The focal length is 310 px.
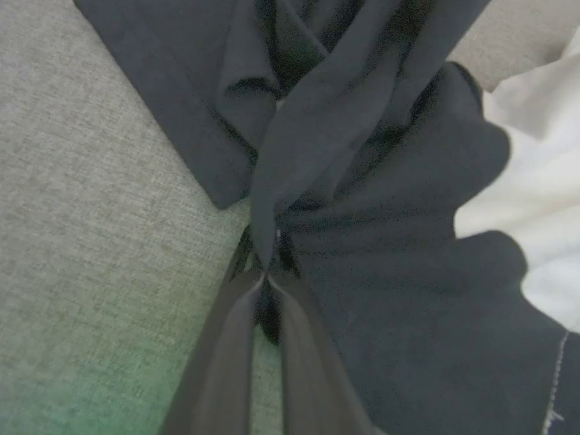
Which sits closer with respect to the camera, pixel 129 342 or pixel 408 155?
pixel 129 342

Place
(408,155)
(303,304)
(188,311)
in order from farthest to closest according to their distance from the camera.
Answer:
1. (408,155)
2. (188,311)
3. (303,304)

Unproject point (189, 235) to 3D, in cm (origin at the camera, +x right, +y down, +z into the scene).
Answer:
(-3.3, 0.6, 10.1)

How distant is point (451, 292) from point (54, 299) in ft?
0.43

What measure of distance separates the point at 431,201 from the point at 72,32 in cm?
15.6

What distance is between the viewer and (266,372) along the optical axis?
95 millimetres

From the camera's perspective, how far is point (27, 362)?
0.260ft

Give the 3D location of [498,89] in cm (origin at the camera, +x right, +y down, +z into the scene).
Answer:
(9.9, -6.1, 15.6)

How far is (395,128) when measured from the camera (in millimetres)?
128

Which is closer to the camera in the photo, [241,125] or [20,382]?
[20,382]

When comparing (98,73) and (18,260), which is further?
(98,73)

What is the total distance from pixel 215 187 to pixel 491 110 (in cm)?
13.0

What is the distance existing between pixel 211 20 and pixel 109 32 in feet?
0.14

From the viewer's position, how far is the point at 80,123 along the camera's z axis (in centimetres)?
10.2

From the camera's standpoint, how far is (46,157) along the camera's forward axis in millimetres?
95

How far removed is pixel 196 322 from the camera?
3.73 inches

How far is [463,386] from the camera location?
0.374 feet

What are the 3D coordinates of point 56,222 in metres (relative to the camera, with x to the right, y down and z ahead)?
(-0.074, 0.002, 0.091)

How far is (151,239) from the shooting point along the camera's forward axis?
0.319 feet

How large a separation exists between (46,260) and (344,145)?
10.3 cm

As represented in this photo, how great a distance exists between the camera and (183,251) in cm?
9.9

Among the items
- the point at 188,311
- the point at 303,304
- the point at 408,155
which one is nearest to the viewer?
the point at 303,304

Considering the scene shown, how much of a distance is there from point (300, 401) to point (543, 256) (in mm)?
122
